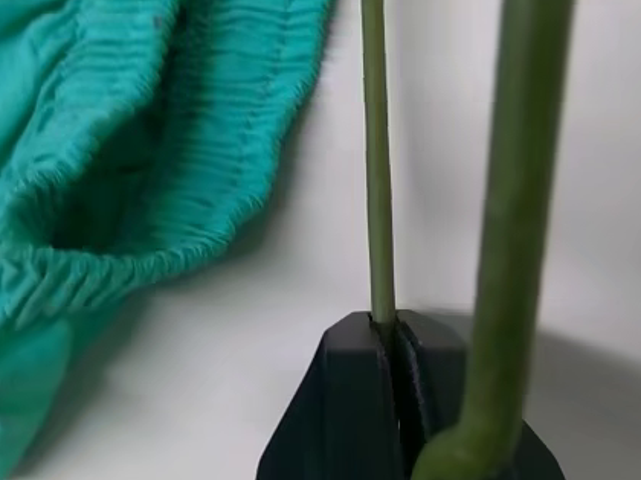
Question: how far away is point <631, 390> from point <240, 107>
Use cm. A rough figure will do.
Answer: That's roughly 7 centimeters.

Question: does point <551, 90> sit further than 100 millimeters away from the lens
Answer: No.

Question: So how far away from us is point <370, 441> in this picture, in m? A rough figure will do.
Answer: About 0.06 meters.

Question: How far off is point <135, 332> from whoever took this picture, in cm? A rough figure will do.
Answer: Point <135, 332> sits about 13 centimeters away.

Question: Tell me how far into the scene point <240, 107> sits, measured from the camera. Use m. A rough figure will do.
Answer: Close to 0.10 meters.

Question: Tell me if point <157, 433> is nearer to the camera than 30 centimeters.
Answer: Yes.

